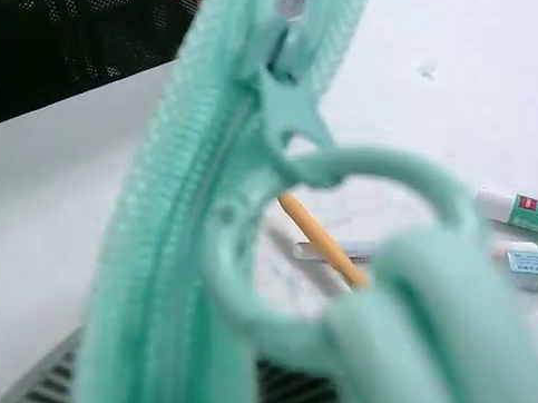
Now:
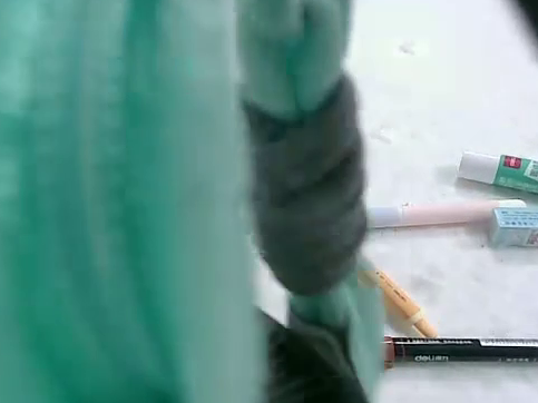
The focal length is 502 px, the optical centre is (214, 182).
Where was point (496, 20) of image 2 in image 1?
[518, 46]
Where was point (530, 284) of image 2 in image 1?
out of view
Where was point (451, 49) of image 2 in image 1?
[471, 74]
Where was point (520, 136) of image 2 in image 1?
[536, 173]
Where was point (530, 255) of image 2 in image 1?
out of view
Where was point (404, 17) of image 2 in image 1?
[425, 36]
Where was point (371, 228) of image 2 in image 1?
hidden
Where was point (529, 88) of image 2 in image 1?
out of view
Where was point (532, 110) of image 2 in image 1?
out of view
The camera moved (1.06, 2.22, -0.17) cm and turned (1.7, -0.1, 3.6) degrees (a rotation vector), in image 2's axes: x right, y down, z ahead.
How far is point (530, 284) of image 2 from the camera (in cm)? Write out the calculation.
In image 1: out of view, so can't triangulate
Depth by eye ≈ 26.4 cm
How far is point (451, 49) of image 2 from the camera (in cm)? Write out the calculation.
In image 1: (471, 74)
Lens distortion: small
With the camera's turn undone = (471, 74) rotated by (-1.7, 0.1, -3.6) degrees = (464, 74)
Parallax in y = 74 - 49 = 25 px
Pixels from centre = 74 - 182 = -108 px
Depth = (focal length * move down - pixels from centre * move ahead) / parallax = (502 * 2.22 - (-108) * (-0.17)) / 25 = (1114.44 - 18.36) / 25 = 1096.08 / 25 = 43.8 cm
